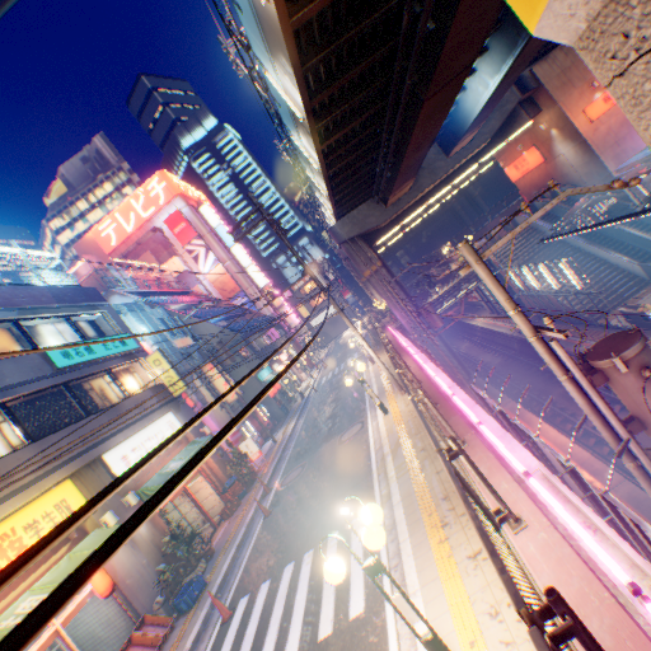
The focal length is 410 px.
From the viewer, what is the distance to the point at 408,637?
20.1ft

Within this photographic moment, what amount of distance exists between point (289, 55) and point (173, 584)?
15855 millimetres

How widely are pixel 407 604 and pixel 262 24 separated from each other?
11.1 meters

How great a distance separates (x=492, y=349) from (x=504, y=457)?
3093cm

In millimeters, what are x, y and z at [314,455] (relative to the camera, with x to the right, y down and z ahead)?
(-483, 5711, 17947)

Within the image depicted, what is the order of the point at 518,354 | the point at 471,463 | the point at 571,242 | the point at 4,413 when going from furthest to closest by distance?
the point at 518,354, the point at 571,242, the point at 4,413, the point at 471,463

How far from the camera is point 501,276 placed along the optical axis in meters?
33.4

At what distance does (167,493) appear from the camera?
112 centimetres

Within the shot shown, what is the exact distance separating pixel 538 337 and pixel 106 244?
59285 millimetres

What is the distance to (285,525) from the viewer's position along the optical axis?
13.2m

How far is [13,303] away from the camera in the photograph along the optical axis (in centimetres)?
1528

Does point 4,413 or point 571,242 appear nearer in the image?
point 4,413

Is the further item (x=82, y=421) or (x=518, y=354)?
(x=518, y=354)

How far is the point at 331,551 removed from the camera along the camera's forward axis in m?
9.87

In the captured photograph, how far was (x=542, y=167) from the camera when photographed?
1336 inches

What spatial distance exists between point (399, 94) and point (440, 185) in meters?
17.4

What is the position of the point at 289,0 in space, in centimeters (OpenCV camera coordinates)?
(-72, -644, 799)

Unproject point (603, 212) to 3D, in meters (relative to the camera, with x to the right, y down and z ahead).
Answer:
(20.42, -8.32, 30.00)

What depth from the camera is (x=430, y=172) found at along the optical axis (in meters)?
29.0

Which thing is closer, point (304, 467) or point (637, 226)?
point (304, 467)

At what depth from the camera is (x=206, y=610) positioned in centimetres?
1116

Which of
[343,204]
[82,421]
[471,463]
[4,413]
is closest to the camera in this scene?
[471,463]

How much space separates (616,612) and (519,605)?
5.28 ft
